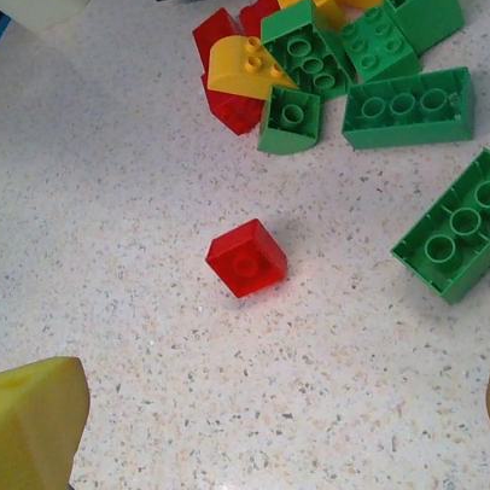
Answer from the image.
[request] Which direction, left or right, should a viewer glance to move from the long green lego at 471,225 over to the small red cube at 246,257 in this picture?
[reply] Left.
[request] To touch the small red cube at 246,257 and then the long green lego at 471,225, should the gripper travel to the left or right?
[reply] Right.
